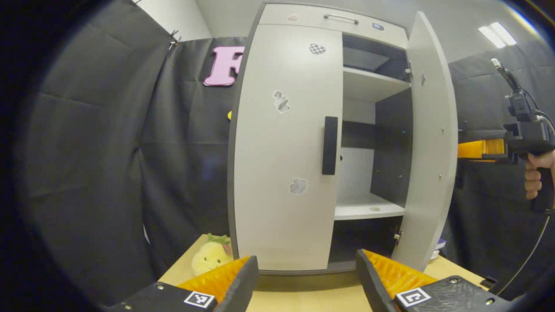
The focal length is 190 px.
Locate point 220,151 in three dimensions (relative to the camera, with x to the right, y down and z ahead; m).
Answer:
(-0.277, -0.027, 0.892)

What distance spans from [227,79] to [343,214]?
90.6cm

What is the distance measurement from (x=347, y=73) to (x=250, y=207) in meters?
0.496

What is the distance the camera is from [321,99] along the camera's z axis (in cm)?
42.9

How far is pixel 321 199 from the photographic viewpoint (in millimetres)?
439

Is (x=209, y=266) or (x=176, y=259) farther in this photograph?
(x=176, y=259)

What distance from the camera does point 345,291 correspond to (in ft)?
1.546

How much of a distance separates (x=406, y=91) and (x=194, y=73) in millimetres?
1022

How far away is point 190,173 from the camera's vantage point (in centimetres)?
88.1

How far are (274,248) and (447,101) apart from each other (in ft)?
1.986

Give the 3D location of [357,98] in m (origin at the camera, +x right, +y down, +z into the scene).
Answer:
(0.317, -0.273, 0.687)

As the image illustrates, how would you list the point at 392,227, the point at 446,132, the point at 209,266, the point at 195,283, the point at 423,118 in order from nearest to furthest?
1. the point at 195,283
2. the point at 446,132
3. the point at 423,118
4. the point at 209,266
5. the point at 392,227

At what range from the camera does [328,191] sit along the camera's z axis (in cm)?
43.8

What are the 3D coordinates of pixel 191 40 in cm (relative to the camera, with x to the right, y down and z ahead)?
(-59.1, -84.1, 91.7)

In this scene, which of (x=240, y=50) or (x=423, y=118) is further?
(x=240, y=50)

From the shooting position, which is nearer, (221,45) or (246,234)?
(246,234)

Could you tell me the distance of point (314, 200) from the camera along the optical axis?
17.31 inches

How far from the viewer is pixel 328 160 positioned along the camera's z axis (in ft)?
1.310

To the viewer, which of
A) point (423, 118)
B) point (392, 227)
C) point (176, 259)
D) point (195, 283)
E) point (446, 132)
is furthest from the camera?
point (176, 259)

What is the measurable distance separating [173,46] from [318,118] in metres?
1.167

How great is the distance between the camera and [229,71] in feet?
3.017

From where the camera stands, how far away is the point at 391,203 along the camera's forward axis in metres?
0.553

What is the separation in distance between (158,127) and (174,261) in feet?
2.904
